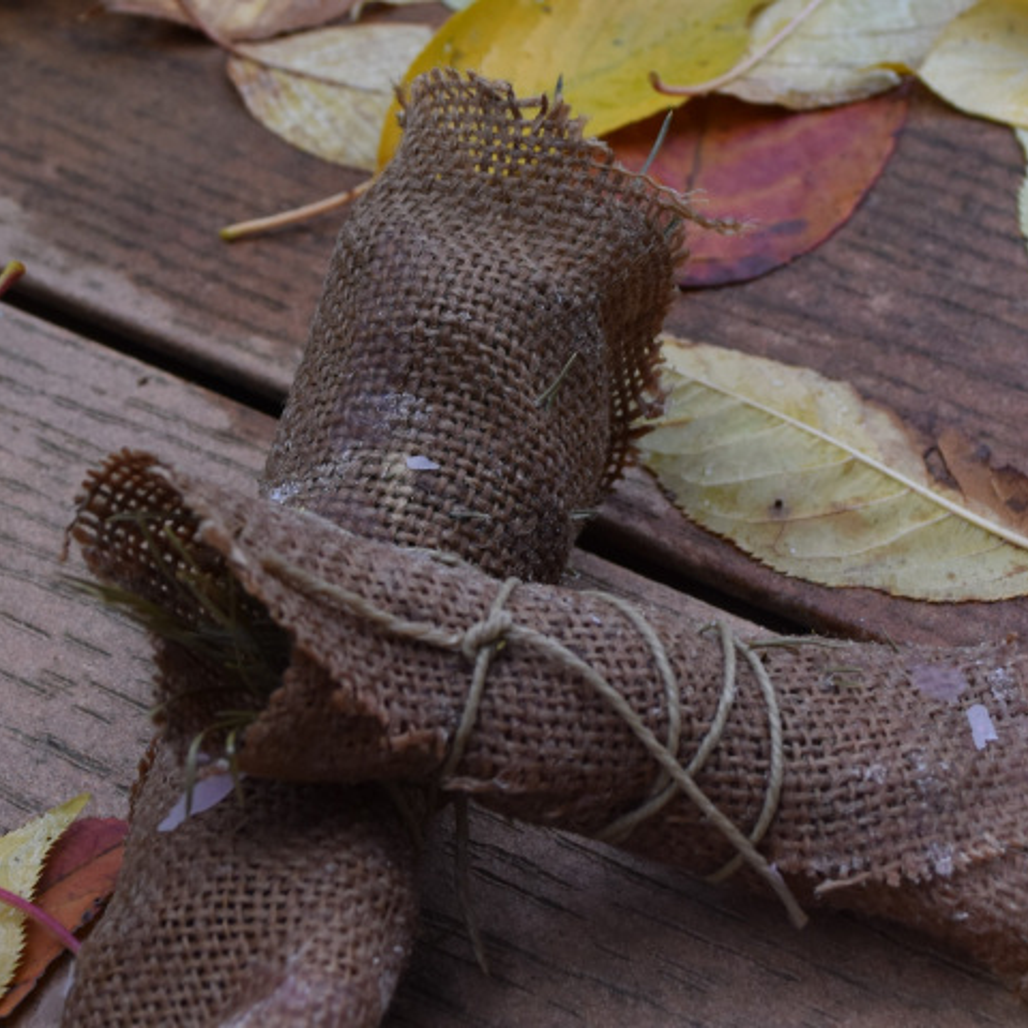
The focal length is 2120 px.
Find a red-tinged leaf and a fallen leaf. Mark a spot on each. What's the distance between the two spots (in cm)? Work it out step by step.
Red-tinged leaf: pixel (767, 174), depth ≈ 39.8 cm
Fallen leaf: pixel (844, 487), depth ≈ 35.6 cm
Difference across the image ≈ 6.0 cm
Depth difference = 39.8 - 35.6 = 4.2 cm
Straight-line distance = sqrt(difference across the image^2 + depth difference^2) = sqrt(6.0^2 + 4.2^2) = 7.3 cm
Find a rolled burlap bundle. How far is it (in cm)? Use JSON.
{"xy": [664, 733], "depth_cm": 29.2}
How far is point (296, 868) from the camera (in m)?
0.285
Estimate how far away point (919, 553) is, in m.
0.351
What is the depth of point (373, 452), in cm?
31.1
